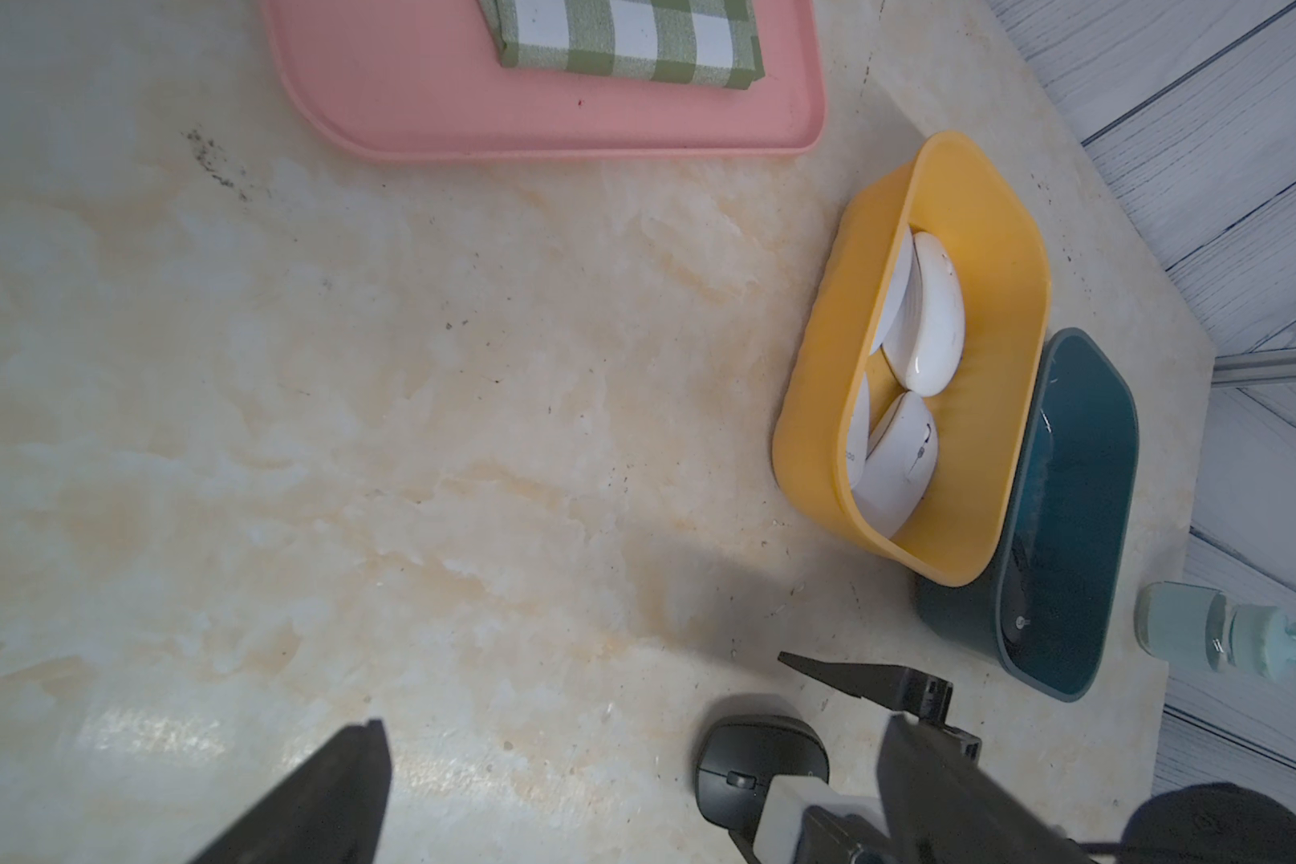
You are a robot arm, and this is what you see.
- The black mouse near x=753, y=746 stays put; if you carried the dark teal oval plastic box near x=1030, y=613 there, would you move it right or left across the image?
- Left
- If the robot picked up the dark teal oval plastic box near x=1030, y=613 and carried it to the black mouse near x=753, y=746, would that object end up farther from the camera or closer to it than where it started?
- Closer
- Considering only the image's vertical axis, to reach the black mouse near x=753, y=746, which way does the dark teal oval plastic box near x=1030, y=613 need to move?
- Down
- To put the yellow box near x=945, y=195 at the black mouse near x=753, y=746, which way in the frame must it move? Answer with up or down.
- Down
